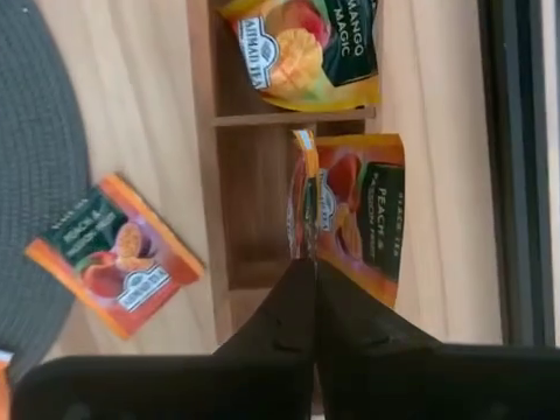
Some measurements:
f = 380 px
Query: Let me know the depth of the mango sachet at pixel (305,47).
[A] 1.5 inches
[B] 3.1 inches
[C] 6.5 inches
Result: [C] 6.5 inches
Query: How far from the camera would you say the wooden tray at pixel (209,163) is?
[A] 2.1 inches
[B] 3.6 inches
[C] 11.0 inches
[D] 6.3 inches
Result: [D] 6.3 inches
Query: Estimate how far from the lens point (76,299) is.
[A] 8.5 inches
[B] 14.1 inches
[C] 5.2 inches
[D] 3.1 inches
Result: [A] 8.5 inches
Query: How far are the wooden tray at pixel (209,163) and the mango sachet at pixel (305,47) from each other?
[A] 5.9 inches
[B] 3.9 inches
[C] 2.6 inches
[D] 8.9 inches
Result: [C] 2.6 inches
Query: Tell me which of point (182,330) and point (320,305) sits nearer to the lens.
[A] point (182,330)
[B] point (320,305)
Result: [B] point (320,305)
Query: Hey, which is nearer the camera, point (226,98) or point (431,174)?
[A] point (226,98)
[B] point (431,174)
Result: [A] point (226,98)
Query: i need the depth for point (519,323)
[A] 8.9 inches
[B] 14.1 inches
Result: [A] 8.9 inches
